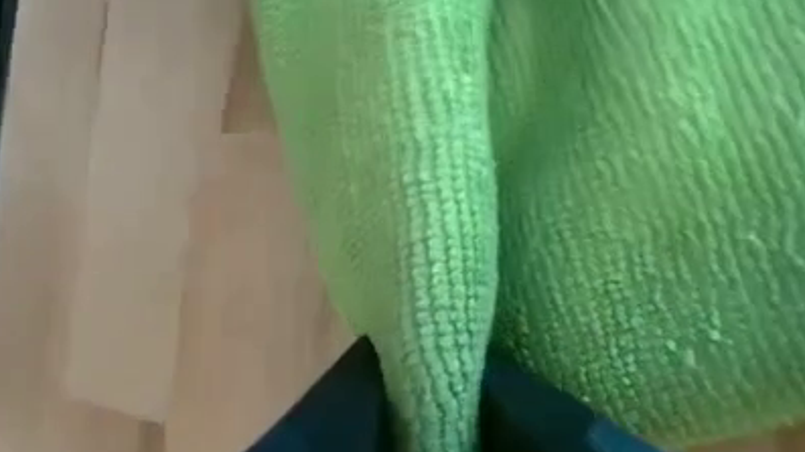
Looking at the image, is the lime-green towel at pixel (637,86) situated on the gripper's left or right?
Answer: The lime-green towel at pixel (637,86)? right.
